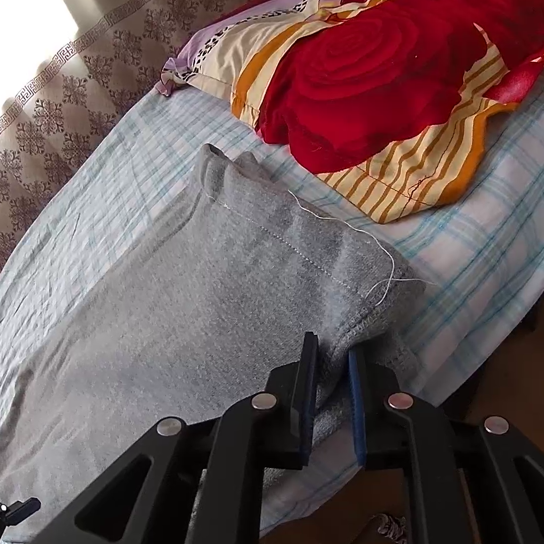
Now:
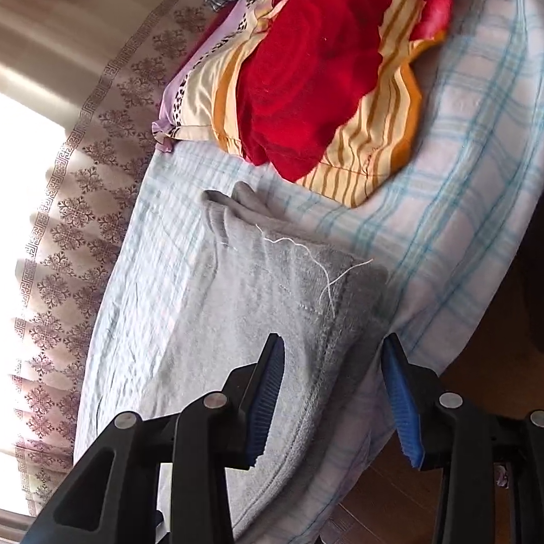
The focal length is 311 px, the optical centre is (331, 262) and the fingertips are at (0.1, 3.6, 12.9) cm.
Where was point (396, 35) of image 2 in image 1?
[474, 87]
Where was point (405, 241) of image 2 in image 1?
[441, 282]
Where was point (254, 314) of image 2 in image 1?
[238, 278]
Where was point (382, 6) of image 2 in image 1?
[475, 55]
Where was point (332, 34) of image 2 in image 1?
[424, 57]
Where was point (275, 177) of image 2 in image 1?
[288, 162]
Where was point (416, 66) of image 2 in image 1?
[488, 122]
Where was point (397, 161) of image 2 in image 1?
[446, 197]
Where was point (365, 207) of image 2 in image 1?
[393, 227]
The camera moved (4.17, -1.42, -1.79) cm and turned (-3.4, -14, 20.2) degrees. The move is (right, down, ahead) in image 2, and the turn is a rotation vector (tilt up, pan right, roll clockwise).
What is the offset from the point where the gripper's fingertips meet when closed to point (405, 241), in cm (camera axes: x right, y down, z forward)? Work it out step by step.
In image 1: (441, 282)
Lens distortion: small
Without the rotation = (441, 282) rotated by (3.4, 14, -20.2) degrees = (532, 206)
Disparity in x = 532 − 405 = 127 px
Pixels from centre = 532 − 331 = 201 px
Depth = (focal length × move right − pixels from centre × move ahead) ÷ disparity = (311 × 4.17 − 201 × (-1.79)) ÷ 127 = (1296.87 − (-359.79)) ÷ 127 = 1656.66 ÷ 127 = 13.0 cm
Right of the camera = (x − centre x) × depth ÷ focal length = (405 − 331) × 13.0 ÷ 311 = 3.1 cm
Down from the camera = (y − centre y) × depth ÷ focal length = (241 − 262) × 13.0 ÷ 311 = -0.9 cm
From the fingertips = (right, down, depth) − fingertips = (3.1, -0.9, 13.0) − (0.1, 3.6, 12.9) = (3.0, -4.5, 0.1) cm
Between the fingers? no
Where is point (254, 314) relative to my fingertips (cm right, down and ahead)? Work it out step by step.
In image 1: (238, 278)
Lens distortion: small
Without the rotation = (238, 278) rotated by (3.4, 14, -20.2) degrees = (323, 276)
Disparity in x = 323 − 254 = 69 px
Pixels from centre = 323 − 331 = -8 px
Depth = (focal length × move right − pixels from centre × move ahead) ÷ disparity = (311 × 4.17 − (-8) × (-1.79)) ÷ 69 = (1296.87 − 14.32) ÷ 69 = 1282.55 ÷ 69 = 18.6 cm
Right of the camera ≈ -4.8 cm
Down from the camera ≈ 3.3 cm
From the fingertips = (right, down, depth) − fingertips = (-4.8, 3.3, 18.6) − (0.1, 3.6, 12.9) = (-4.9, -0.3, 5.7) cm
Between the fingers? no
